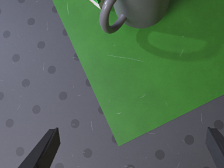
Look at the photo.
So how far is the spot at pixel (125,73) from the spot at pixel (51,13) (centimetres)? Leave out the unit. 14.7
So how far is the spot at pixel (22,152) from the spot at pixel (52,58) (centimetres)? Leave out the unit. 13.5
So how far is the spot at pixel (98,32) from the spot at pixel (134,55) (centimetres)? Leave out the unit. 6.3
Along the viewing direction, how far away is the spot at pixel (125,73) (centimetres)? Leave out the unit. 30.3
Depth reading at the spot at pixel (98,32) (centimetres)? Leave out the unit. 31.6
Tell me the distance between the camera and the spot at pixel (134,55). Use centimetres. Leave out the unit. 30.4
